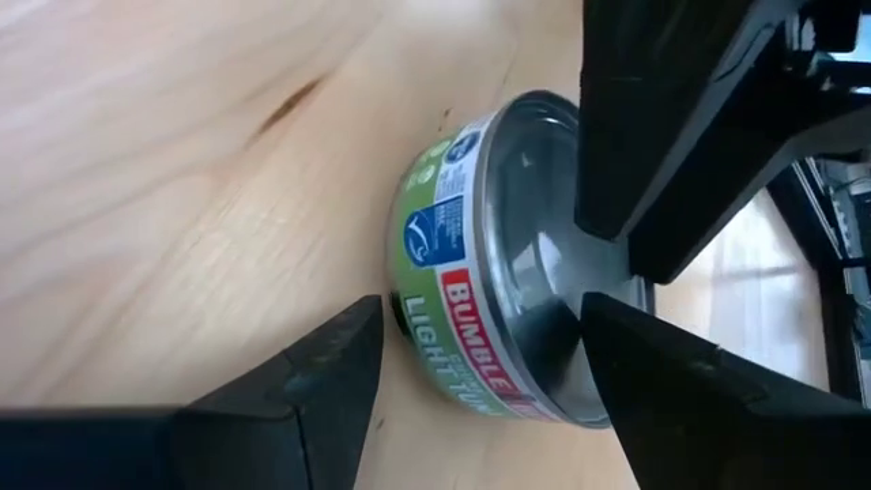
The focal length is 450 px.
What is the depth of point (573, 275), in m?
0.11
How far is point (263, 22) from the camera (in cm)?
10.3
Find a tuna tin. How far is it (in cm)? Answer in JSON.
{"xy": [494, 260], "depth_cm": 8.9}
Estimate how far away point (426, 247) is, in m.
0.10
